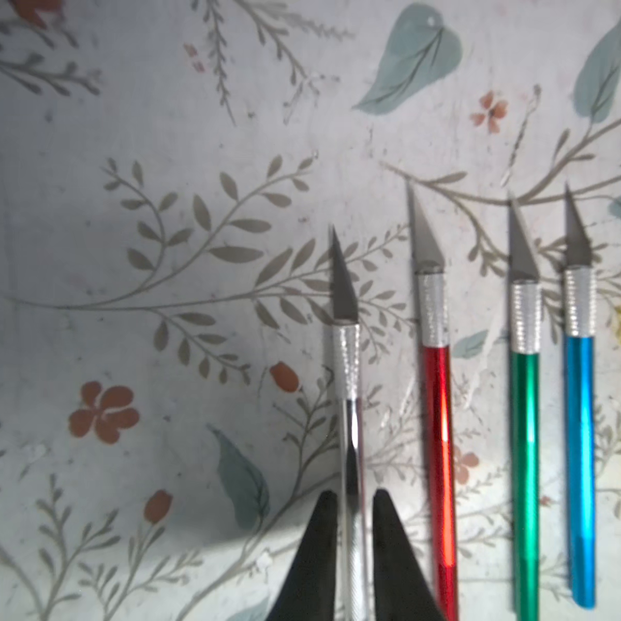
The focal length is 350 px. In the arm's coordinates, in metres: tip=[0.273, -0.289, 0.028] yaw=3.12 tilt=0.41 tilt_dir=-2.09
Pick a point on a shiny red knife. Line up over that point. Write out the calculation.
Shiny red knife: at (437, 430)
Spot straight below the gripper: (344, 486)
Gap right in the picture ≈ 0.028 m
Gap up in the picture ≈ 0.016 m
Picture right, in the arm's axes = (cos(yaw), sin(yaw)) = (cos(3.12), sin(3.12)) = (-1.000, 0.022)
Picture up, in the arm's axes = (-sin(yaw), cos(yaw)) = (-0.022, -1.000)
Move = gap right × picture right + gap up × picture up = 0.028 × (-1.000, 0.022) + 0.016 × (-0.022, -1.000) = (-0.028, -0.015) m
Goal = tip + move = (0.273, -0.289) + (-0.028, -0.015) = (0.245, -0.304) m
Distance to move = √((-0.028)² + (-0.015)²) = 0.032 m
Lined up to begin with (within 0.02 m)? 0.032 ≥ 0.02, so no
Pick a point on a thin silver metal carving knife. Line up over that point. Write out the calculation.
Thin silver metal carving knife: at (351, 408)
Spot straight below the gripper: (344, 486)
Gap right in the picture ≈ 0.003 m
Gap up in the picture ≈ 0.022 m
Picture right, in the arm's axes = (cos(yaw), sin(yaw)) = (cos(3.12), sin(3.12)) = (-1.000, 0.022)
Picture up, in the arm's axes = (-sin(yaw), cos(yaw)) = (-0.022, -1.000)
Move = gap right × picture right + gap up × picture up = 0.003 × (-1.000, 0.022) + 0.022 × (-0.022, -1.000) = (-0.003, -0.022) m
Goal = tip + move = (0.273, -0.289) + (-0.003, -0.022) = (0.270, -0.311) m
Distance to move = √((-0.003)² + (-0.022)²) = 0.022 m
Lined up to begin with (within 0.02 m)? 0.022 ≥ 0.02, so no
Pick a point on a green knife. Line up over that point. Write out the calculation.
Green knife: at (526, 430)
Spot straight below the gripper: (344, 486)
Gap right in the picture ≈ 0.057 m
Gap up in the picture ≈ 0.013 m
Picture right, in the arm's axes = (cos(yaw), sin(yaw)) = (cos(3.12), sin(3.12)) = (-1.000, 0.022)
Picture up, in the arm's axes = (-sin(yaw), cos(yaw)) = (-0.022, -1.000)
Move = gap right × picture right + gap up × picture up = 0.057 × (-1.000, 0.022) + 0.013 × (-0.022, -1.000) = (-0.057, -0.012) m
Goal = tip + move = (0.273, -0.289) + (-0.057, -0.012) = (0.216, -0.301) m
Distance to move = √((-0.057)² + (-0.012)²) = 0.058 m
Lined up to begin with (within 0.02 m)? 0.058 ≥ 0.02, so no
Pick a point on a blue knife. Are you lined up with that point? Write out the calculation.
Blue knife: at (580, 430)
Spot straight below the gripper: (344, 486)
Gap right in the picture ≈ 0.077 m
Gap up in the picture ≈ 0.012 m
Picture right, in the arm's axes = (cos(yaw), sin(yaw)) = (cos(3.12), sin(3.12)) = (-1.000, 0.022)
Picture up, in the arm's axes = (-sin(yaw), cos(yaw)) = (-0.022, -1.000)
Move = gap right × picture right + gap up × picture up = 0.077 × (-1.000, 0.022) + 0.012 × (-0.022, -1.000) = (-0.077, -0.010) m
Goal = tip + move = (0.273, -0.289) + (-0.077, -0.010) = (0.196, -0.299) m
Distance to move = √((-0.077)² + (-0.010)²) = 0.078 m
Lined up (within 0.02 m)? 0.078 ≥ 0.02, so no
